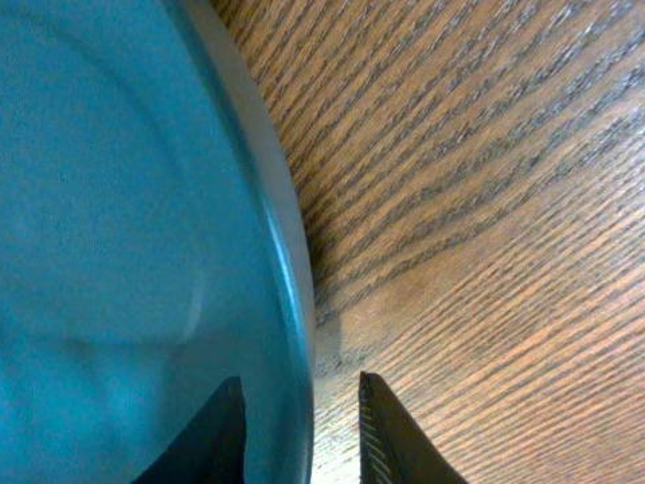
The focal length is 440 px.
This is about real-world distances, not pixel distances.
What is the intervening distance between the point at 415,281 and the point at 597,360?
0.131 feet

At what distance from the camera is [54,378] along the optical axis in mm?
138

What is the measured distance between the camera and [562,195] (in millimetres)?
84

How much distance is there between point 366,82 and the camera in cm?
8.4

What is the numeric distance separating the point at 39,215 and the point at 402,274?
97 millimetres

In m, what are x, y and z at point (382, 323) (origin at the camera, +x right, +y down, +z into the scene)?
(0.014, 0.019, 0.104)

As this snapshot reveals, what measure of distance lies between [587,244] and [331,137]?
53mm

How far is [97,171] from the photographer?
0.10 m

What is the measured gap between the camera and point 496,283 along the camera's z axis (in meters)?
0.09

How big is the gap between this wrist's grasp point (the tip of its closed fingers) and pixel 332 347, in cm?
2.0

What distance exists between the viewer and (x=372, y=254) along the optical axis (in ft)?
0.32

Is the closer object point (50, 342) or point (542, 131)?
point (542, 131)

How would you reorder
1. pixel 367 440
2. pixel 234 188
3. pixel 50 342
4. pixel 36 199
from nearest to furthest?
pixel 367 440 → pixel 234 188 → pixel 36 199 → pixel 50 342

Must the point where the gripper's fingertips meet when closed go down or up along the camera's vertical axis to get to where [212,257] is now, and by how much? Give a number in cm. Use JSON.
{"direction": "up", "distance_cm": 3.1}

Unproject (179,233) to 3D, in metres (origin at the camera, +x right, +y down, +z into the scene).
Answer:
(-0.034, -0.002, 0.102)

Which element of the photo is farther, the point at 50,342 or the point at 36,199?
the point at 50,342

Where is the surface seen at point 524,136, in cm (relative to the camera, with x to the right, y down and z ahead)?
(3.6, -1.9, 8.1)

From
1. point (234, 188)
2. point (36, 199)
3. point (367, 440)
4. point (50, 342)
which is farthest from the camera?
point (50, 342)

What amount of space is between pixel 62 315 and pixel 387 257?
0.10 meters

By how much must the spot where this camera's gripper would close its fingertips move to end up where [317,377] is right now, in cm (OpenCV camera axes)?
(0.6, 0.1, 2.1)

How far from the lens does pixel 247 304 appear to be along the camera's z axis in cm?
10.1

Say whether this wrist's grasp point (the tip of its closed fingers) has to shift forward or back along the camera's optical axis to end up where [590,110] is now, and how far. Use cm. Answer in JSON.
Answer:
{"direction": "back", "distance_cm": 1.7}

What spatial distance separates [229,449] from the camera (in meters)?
0.07

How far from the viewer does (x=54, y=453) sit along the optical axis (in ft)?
0.50

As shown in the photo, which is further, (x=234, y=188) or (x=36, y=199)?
(x=36, y=199)

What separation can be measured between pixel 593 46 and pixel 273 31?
56 mm

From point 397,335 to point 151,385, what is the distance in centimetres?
7.3
